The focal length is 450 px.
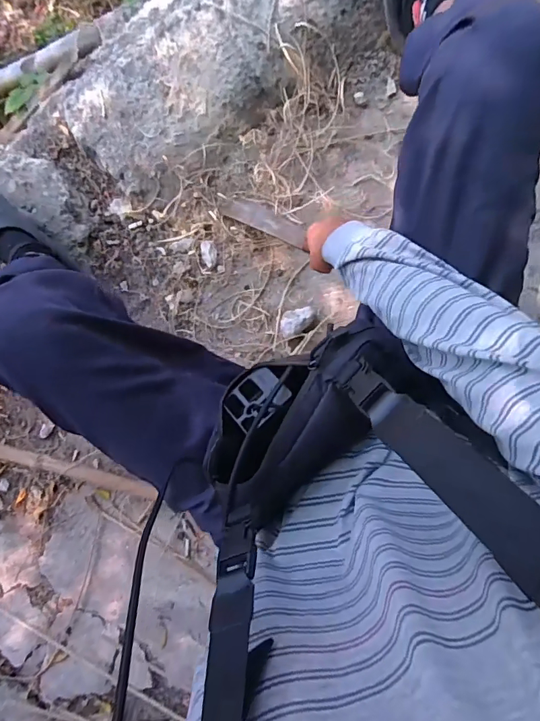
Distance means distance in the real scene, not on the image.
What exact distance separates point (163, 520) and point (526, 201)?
91.8 centimetres

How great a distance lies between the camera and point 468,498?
0.853 feet

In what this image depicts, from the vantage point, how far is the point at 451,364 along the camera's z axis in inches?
15.89

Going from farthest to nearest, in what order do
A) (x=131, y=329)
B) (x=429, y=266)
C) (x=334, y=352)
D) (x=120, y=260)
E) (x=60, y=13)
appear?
(x=60, y=13)
(x=120, y=260)
(x=131, y=329)
(x=429, y=266)
(x=334, y=352)

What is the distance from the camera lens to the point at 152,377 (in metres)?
0.519

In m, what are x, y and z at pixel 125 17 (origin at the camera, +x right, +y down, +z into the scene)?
(-0.309, -0.733, 0.964)

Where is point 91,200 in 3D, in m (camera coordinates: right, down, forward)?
(-0.378, -0.338, 0.953)

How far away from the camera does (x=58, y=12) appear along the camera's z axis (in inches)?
53.90

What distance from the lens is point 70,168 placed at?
0.961 m

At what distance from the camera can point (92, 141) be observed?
886mm

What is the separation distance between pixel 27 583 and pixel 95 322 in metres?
0.917

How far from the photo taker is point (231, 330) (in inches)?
37.78

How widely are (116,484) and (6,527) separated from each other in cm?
34.0

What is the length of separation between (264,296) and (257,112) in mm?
353

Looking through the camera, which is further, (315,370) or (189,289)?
(189,289)

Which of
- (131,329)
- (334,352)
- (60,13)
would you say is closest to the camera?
(334,352)

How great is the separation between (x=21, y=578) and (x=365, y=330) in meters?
1.095

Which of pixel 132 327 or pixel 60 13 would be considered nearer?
pixel 132 327

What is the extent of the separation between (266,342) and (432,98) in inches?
22.63

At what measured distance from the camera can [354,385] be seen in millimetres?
387

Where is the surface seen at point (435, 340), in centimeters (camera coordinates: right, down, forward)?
(15.0, -1.8, 40.6)

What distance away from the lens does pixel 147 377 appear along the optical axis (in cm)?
51.6

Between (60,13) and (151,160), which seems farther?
(60,13)
